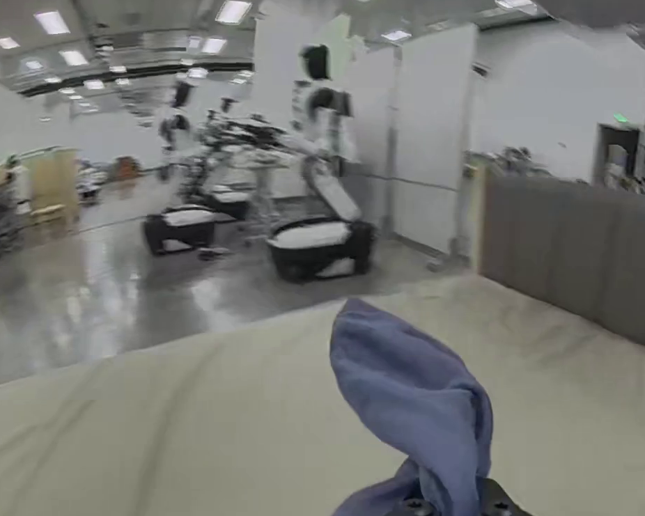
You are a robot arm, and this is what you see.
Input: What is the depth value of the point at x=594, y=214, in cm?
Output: That's 79.0 cm.
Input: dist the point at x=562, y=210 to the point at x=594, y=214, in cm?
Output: Best guess: 10.0 cm.
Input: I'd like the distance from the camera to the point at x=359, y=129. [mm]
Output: The depth is 4035 mm.
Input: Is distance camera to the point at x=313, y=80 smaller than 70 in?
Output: no
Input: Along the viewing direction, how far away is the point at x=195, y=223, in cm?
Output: Roughly 373.9 cm from the viewpoint.
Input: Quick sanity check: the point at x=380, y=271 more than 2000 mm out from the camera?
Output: yes
